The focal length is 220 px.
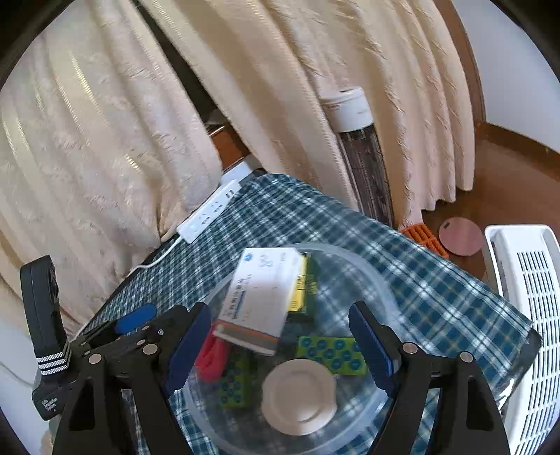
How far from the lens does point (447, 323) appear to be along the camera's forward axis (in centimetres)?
13.1

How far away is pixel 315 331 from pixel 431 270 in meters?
0.129

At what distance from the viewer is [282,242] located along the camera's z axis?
1.006 ft

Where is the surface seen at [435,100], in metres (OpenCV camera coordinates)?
(0.676, -0.639, 0.599)

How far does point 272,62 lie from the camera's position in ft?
1.064

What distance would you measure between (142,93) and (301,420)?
532 millimetres

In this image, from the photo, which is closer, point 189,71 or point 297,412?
point 297,412

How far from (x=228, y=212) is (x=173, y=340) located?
42.6 centimetres

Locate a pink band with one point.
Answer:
[212,357]

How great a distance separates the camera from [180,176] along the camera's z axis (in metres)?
0.387

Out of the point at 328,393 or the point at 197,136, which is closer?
the point at 328,393

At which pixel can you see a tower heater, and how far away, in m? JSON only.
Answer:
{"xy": [364, 154], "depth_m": 0.523}

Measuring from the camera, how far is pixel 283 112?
1.401 ft

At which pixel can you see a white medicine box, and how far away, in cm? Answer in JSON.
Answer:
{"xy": [261, 294], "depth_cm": 18.9}

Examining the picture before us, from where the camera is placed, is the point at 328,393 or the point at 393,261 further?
the point at 393,261

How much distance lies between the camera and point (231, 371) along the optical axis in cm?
18.7

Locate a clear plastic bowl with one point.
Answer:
(364,266)

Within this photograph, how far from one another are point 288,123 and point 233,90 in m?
0.167

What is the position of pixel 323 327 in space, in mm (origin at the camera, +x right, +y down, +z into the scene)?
(41, 79, 195)

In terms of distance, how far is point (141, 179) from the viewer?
1.386 ft

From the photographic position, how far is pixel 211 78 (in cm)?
38.0

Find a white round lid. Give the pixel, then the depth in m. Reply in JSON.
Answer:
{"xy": [298, 397], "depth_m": 0.138}

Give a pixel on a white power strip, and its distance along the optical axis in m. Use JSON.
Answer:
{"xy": [210, 215], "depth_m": 0.479}
